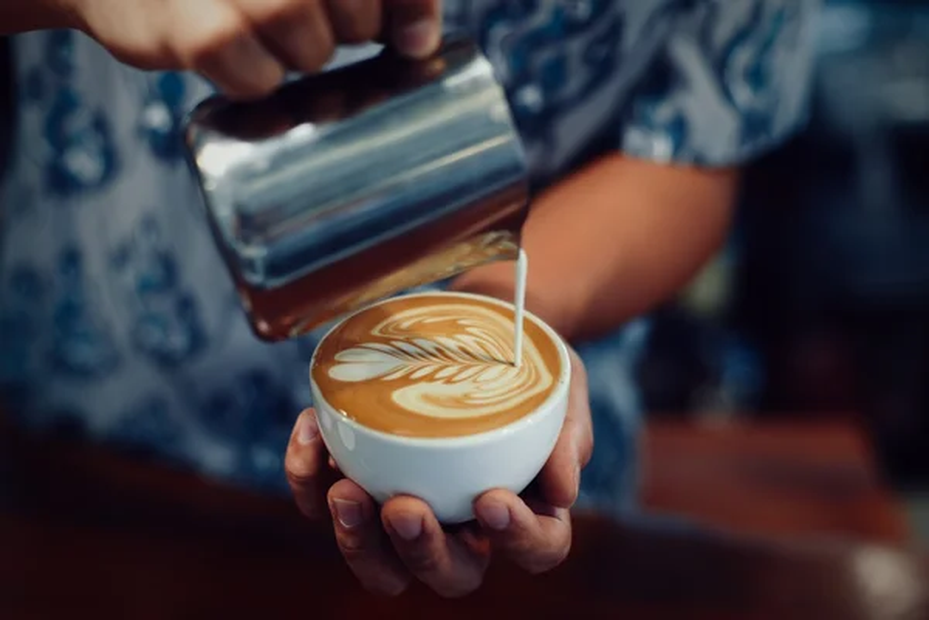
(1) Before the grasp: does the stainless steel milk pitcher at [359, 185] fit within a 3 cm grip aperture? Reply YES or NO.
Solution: NO
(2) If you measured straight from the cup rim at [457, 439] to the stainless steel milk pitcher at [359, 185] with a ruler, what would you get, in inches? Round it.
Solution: 4 in
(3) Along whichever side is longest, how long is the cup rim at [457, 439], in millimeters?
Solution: 104 mm
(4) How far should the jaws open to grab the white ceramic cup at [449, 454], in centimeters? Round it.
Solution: 9 cm
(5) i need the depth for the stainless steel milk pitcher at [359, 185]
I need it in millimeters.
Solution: 509 mm
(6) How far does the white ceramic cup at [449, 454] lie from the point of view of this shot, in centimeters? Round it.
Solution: 54 cm
